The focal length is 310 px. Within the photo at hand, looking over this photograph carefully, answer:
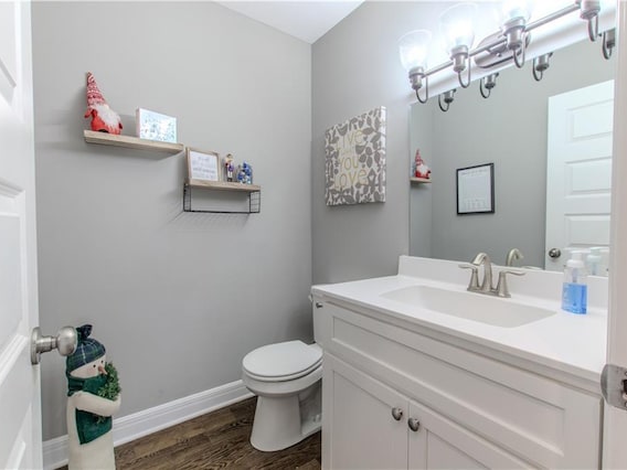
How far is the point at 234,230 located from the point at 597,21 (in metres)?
1.87

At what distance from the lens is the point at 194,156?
1781 millimetres

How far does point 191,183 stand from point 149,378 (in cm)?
111

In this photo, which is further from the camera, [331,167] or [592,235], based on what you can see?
[331,167]

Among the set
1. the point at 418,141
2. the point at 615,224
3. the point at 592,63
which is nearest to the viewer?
the point at 615,224

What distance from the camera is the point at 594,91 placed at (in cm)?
96

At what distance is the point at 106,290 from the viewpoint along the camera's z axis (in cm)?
161

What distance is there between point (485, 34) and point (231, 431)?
231 cm

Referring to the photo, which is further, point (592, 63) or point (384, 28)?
point (384, 28)

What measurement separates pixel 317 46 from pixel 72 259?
79.9 inches

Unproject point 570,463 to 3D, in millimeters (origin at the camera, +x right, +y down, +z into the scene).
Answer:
(515, 459, 591)

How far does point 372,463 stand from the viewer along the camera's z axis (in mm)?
1071

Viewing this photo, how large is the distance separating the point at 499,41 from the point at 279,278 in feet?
5.79

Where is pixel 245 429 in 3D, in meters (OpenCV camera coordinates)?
(-0.38, 1.09, 1.73)

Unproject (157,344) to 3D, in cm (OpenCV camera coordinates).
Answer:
(-87, 62, 175)

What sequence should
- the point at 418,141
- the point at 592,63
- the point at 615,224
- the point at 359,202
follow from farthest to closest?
1. the point at 359,202
2. the point at 418,141
3. the point at 592,63
4. the point at 615,224

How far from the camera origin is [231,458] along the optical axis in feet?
5.00

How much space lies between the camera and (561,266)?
1053mm

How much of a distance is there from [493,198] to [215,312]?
1653mm

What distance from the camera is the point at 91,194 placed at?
156cm

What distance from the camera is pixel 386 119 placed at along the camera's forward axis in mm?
1683

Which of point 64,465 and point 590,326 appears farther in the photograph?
point 64,465

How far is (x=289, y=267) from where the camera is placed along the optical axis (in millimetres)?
2240
